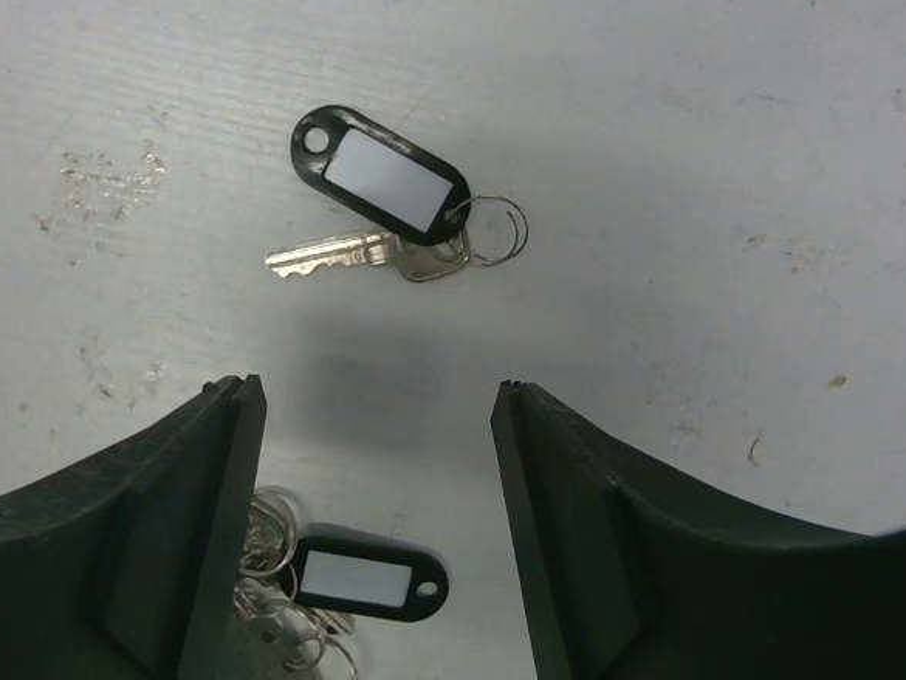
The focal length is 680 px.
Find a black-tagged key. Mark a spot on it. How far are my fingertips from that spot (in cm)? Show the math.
Where the fingertips would meet: at (376, 390), depth ≈ 14.9 cm
Black-tagged key: at (355, 161), depth ≈ 16.9 cm
Forward = object depth - fingertip depth = 16.9 - 14.9 = 2.0 cm
Right of the fingertips ≈ -0.6 cm
Down from the fingertips ≈ -5.5 cm
Total distance = √(forward² + right² + down²) = √(2.0² + (-0.6)² + (-5.5)²) = 5.9 cm
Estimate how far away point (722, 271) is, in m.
0.17
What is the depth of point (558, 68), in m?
0.17
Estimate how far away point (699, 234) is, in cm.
17.4
